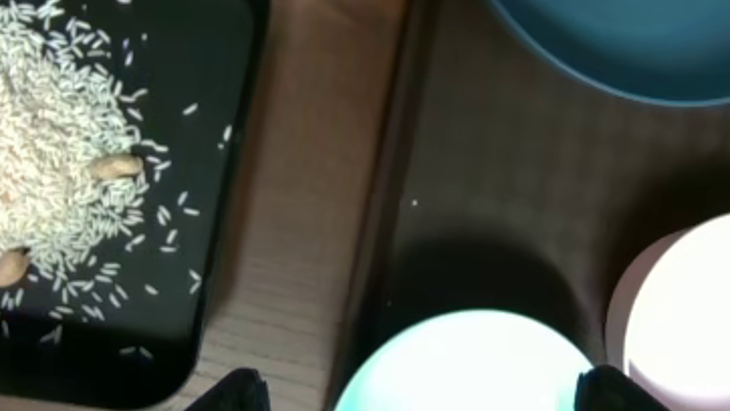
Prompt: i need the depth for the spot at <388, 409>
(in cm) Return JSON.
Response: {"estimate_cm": 29.8}

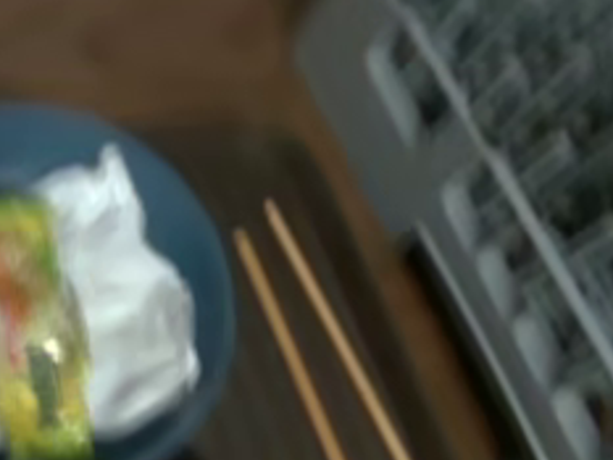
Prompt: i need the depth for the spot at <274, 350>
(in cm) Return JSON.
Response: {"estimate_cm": 48.1}

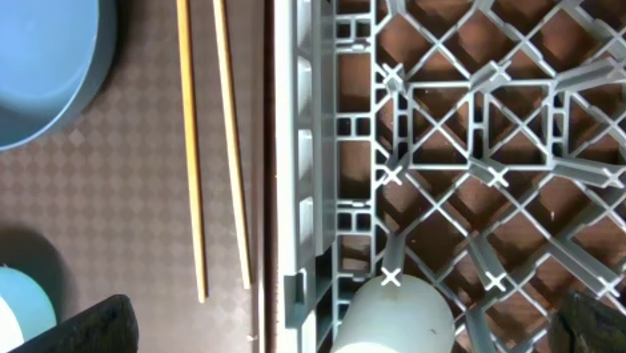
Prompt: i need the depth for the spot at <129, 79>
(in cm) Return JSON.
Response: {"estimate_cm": 35.0}

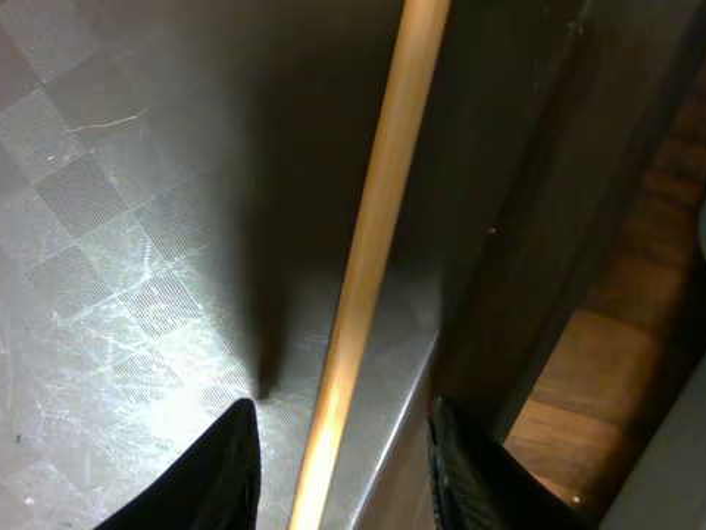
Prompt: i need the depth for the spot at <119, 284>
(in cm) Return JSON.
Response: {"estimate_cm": 9.2}

